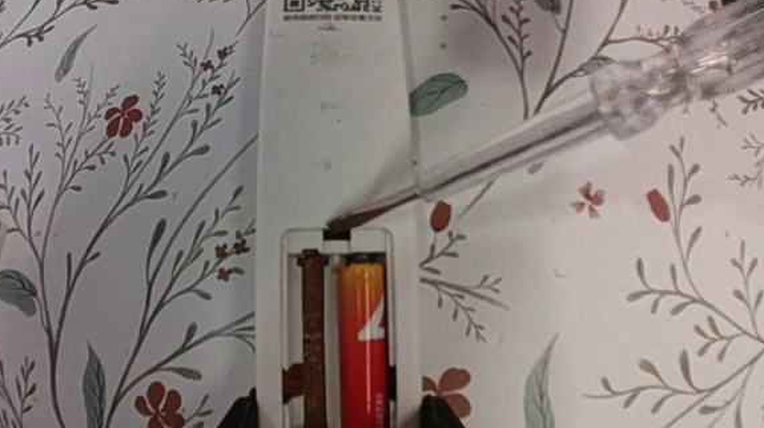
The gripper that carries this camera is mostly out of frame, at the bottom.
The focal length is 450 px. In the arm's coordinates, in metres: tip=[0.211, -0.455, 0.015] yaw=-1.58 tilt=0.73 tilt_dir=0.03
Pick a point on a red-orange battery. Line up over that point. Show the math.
Red-orange battery: at (364, 392)
Where the gripper would land: (340, 418)
Gap right in the picture ≈ 0.006 m
Gap up in the picture ≈ 0.008 m
Picture right, in the arm's axes = (cos(yaw), sin(yaw)) = (cos(-1.58), sin(-1.58)) = (-0.009, -1.000)
Picture up, in the arm's axes = (-sin(yaw), cos(yaw)) = (1.000, -0.009)
Move = gap right × picture right + gap up × picture up = 0.006 × (-0.009, -1.000) + 0.008 × (1.000, -0.009) = (0.008, -0.006) m
New position = tip + move = (0.211, -0.455) + (0.008, -0.006) = (0.219, -0.461) m
Distance to move = √(0.008² + (-0.006)²) = 0.010 m
Already lined up (within 0.02 m)? 0.010 < 0.02, so yes
